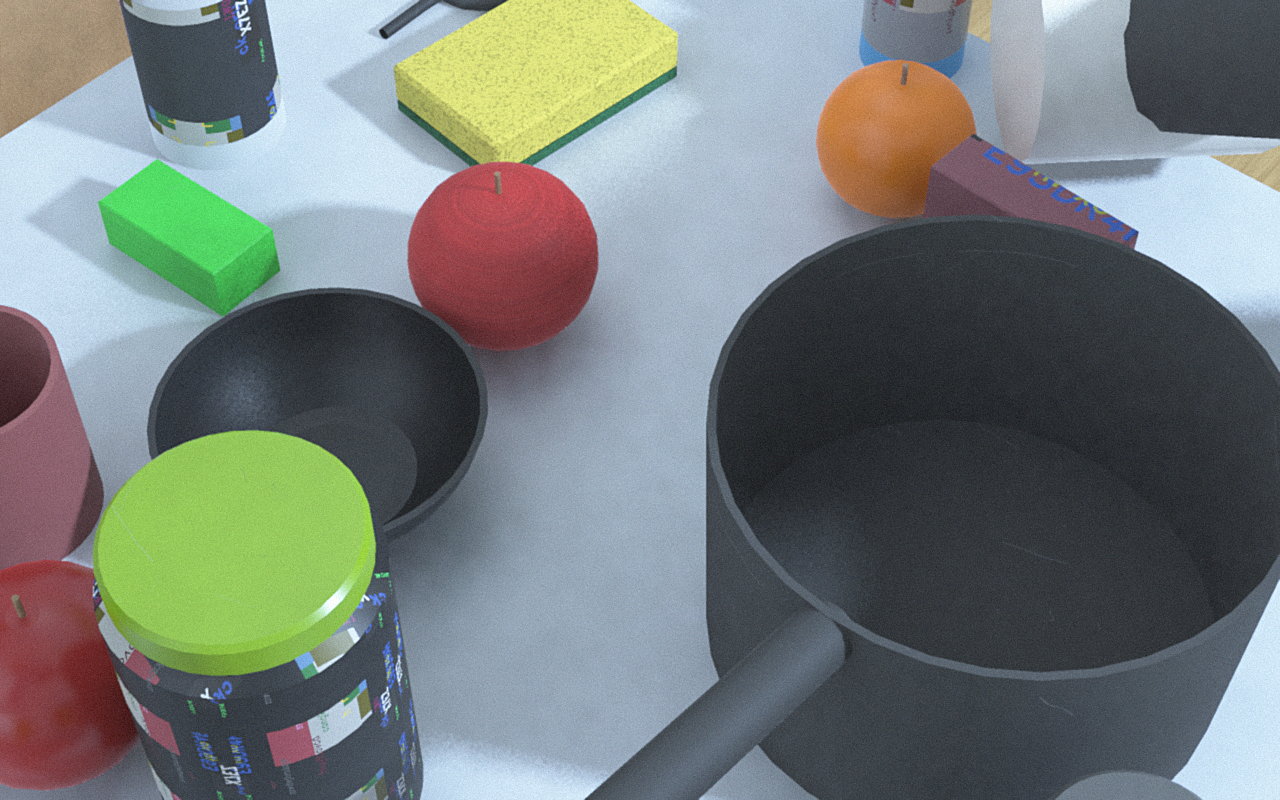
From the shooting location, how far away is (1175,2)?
0.786 meters

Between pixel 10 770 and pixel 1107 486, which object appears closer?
pixel 10 770

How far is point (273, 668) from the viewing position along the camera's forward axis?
0.580 m

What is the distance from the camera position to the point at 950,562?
2.521 feet

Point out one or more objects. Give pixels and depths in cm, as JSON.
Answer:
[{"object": "jar", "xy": [257, 625], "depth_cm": 57.1}, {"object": "bowl", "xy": [337, 392], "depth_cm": 81.8}]

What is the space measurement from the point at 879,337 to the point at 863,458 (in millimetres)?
57

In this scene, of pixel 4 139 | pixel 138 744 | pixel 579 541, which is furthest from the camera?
pixel 4 139

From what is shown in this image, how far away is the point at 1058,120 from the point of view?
0.825m

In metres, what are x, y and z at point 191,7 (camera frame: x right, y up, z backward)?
(-0.189, 0.166, -0.843)

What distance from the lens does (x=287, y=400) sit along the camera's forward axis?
81.4 centimetres

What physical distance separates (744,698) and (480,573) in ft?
0.664

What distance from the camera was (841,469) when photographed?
0.797 meters

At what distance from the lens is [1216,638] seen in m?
0.619

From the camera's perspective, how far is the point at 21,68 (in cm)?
204.5

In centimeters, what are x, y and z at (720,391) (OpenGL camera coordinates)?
(2.8, 0.3, -68.7)

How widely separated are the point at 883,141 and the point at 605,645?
0.253m

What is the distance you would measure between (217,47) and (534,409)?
213 millimetres

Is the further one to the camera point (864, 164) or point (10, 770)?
point (864, 164)
